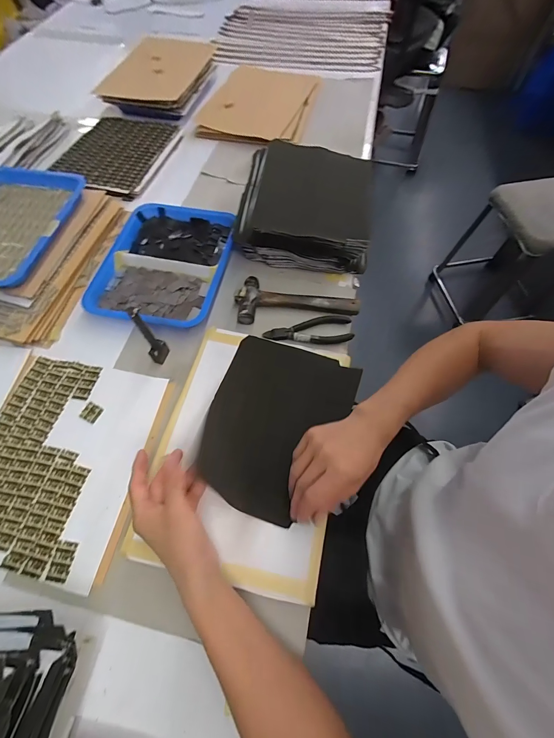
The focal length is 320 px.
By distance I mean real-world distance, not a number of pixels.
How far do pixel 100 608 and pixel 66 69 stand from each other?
166.8 cm

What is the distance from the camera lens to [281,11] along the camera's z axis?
1.093 metres

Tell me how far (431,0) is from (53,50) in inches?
54.14

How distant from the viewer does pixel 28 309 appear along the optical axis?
1.722 ft

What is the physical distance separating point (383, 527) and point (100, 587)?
1.288 ft

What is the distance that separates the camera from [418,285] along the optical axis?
2.241m

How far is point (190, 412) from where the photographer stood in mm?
468

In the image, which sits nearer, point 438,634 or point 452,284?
point 438,634

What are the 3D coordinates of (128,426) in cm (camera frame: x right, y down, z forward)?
(-21.9, 8.6, 47.2)

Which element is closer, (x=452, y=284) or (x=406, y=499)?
(x=406, y=499)

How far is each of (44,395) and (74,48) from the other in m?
1.300

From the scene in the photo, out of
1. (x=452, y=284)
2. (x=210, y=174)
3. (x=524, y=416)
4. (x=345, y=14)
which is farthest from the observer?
(x=452, y=284)

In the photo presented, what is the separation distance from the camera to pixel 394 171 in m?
1.690

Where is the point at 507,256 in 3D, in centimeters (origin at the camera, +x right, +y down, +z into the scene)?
(98.9, -48.5, 137.5)

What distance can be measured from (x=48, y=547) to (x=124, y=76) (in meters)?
1.077

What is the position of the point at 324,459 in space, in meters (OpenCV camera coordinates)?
(0.052, 0.099, 0.350)

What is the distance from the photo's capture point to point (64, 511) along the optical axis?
41.8 centimetres

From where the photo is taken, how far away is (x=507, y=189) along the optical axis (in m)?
1.040

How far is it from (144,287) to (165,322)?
0.338 ft

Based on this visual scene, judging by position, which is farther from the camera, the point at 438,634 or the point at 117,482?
the point at 117,482

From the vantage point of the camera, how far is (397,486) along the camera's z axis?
0.522 meters

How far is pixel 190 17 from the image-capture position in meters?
1.078

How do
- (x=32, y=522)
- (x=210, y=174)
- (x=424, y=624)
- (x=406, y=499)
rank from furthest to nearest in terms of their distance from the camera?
(x=210, y=174) → (x=406, y=499) → (x=32, y=522) → (x=424, y=624)
